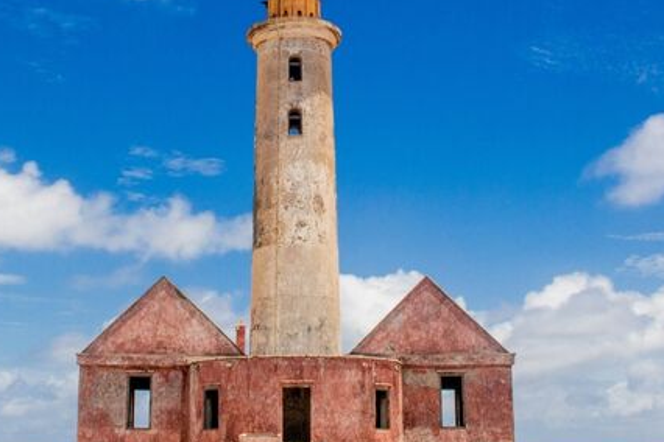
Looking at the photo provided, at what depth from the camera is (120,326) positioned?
33.4 m

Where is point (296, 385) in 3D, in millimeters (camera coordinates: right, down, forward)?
(-950, 4446, 28353)

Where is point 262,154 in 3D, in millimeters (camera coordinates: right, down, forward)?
(-2180, -2081, 32917)

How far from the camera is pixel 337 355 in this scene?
30.5 metres

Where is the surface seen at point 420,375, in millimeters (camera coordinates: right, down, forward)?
(2841, 5010, 34016)

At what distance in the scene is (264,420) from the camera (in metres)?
28.2

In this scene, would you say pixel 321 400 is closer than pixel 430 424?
Yes

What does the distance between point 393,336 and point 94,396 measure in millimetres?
9788

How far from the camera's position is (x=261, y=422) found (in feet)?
92.4

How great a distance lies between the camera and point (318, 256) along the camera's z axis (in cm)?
3200

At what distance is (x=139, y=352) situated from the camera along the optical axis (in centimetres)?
3309

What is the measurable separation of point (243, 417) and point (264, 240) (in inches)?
243

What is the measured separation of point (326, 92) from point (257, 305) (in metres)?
7.17

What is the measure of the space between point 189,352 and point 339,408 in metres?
6.90

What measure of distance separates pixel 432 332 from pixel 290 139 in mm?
7968

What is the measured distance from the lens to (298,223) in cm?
3205

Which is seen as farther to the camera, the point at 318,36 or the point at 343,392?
the point at 318,36

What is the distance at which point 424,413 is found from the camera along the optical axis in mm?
33706

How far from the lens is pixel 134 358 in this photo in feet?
108

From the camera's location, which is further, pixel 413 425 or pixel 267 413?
pixel 413 425

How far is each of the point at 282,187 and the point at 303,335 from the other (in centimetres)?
459
